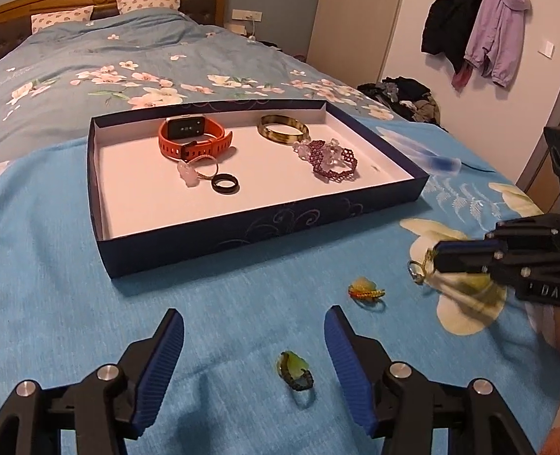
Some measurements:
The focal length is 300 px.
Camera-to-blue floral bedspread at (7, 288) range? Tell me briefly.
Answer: Roughly 12.6cm from the viewpoint.
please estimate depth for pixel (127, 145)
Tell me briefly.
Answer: Pixel (127, 145) sits about 26.6cm away.
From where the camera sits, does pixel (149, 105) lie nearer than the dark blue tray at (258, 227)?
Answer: No
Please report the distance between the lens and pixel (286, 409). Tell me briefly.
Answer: Estimated at 12.5cm.
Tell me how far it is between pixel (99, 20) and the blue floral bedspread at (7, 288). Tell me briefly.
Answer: Best guess: 198.0cm.
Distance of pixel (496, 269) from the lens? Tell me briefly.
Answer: It's 16.0cm away.
